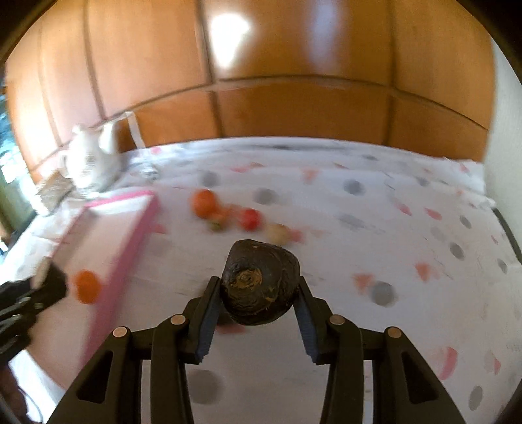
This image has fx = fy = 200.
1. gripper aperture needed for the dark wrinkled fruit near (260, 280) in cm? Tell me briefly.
Around 4.2 cm, I'd say.
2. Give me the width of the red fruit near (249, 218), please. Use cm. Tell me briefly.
The red fruit near (249, 218): about 2.9 cm.
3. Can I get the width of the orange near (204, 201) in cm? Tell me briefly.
About 3.7 cm, judging by the image.
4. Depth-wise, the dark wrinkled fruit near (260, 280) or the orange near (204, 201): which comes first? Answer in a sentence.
The dark wrinkled fruit is closer to the camera.
